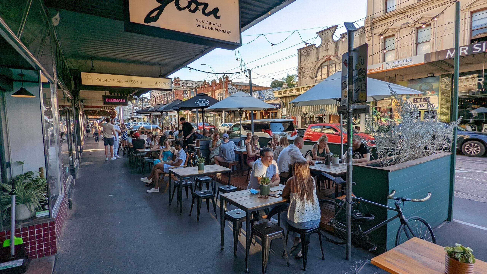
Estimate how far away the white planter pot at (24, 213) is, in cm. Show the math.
Endpoints: (15, 212), (33, 212)
True size ≈ 24.3 cm
Size in the image = 33 − 15 = 18 px
Focal length ≈ 240 px
Distance from the camera = focal length × true size ÷ size in the image = 240 × 24.3 ÷ 18 = 324.0 cm
